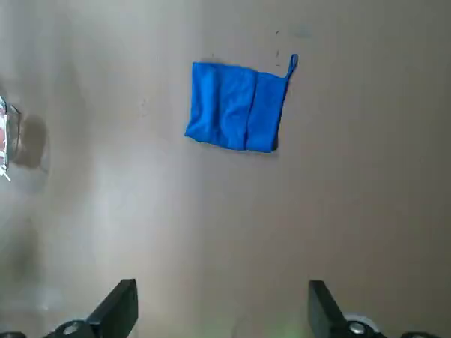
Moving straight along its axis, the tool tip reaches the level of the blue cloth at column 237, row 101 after 40.5 cm.
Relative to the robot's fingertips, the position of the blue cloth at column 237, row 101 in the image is higher.
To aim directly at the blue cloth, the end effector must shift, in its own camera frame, up.
